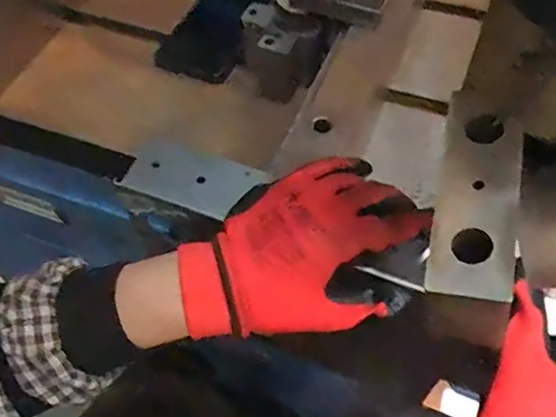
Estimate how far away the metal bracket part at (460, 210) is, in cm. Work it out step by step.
Opposite edges: (516, 122), (422, 292)
Actual span ≈ 5.7 cm
Span in pixels = √((516 − 422)² + (292 − 122)²) = 194 px
Focal length ≈ 550 px
Depth = focal length × actual span ÷ span in pixels = 550 × 5.7 ÷ 194 = 16.2 cm
